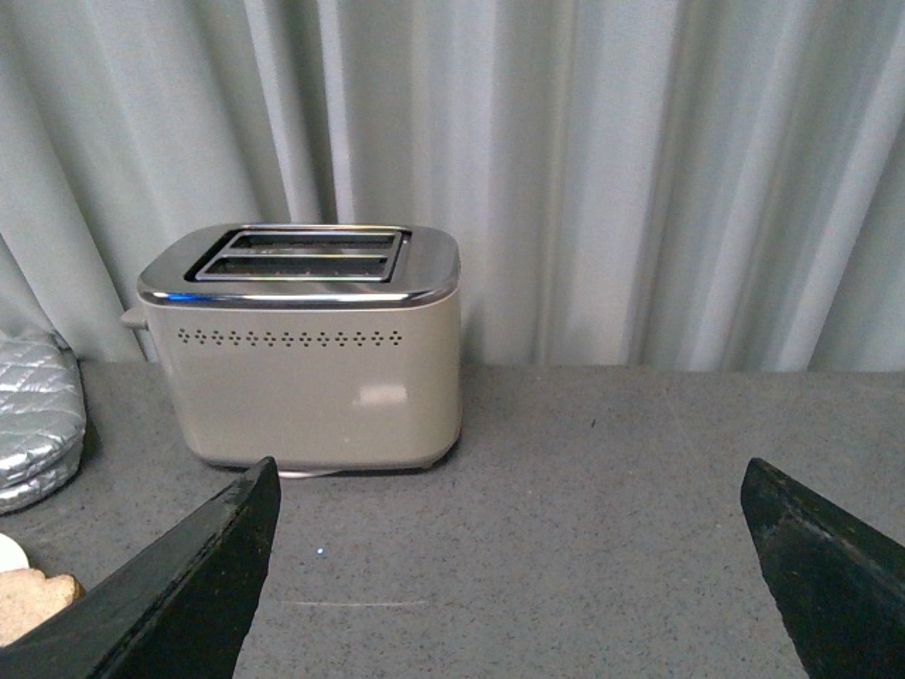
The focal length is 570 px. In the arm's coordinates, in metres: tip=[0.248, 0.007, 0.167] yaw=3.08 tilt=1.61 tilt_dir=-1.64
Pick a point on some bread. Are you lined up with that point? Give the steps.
Bread: at (33, 597)
Where the gripper would land if it went straight down: below the picture
Error right in the picture: about -0.296 m
Error up in the picture: about 0.173 m
Picture right, in the arm's axes = (cos(yaw), sin(yaw)) = (cos(3.08), sin(3.08)) = (-0.998, 0.062)
Picture up, in the arm's axes = (-sin(yaw), cos(yaw)) = (-0.062, -0.998)
Move = error right * picture right + error up * picture up = -0.296 * (-0.998, 0.062) + 0.173 * (-0.062, -0.998) = (0.285, -0.191) m
Target = tip + move = (0.248, 0.007) + (0.285, -0.191) = (0.533, -0.184) m
Distance to move = sqrt(0.285^2 + (-0.191)^2) = 0.343 m
Lined up (within 0.02 m)? 0.343 >= 0.02, so no
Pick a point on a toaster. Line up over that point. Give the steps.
Toaster: at (306, 338)
Where the gripper would land if it went straight down: below the picture
Error right in the picture: about -0.120 m
Error up in the picture: about 0.293 m
Picture right, in the arm's axes = (cos(yaw), sin(yaw)) = (cos(3.08), sin(3.08)) = (-0.998, 0.062)
Picture up, in the arm's axes = (-sin(yaw), cos(yaw)) = (-0.062, -0.998)
Move = error right * picture right + error up * picture up = -0.120 * (-0.998, 0.062) + 0.293 * (-0.062, -0.998) = (0.102, -0.300) m
Target = tip + move = (0.248, 0.007) + (0.102, -0.300) = (0.350, -0.293) m
Distance to move = sqrt(0.102^2 + (-0.300)^2) = 0.317 m
Lined up to begin with (within 0.02 m)? 0.317 >= 0.02, so no
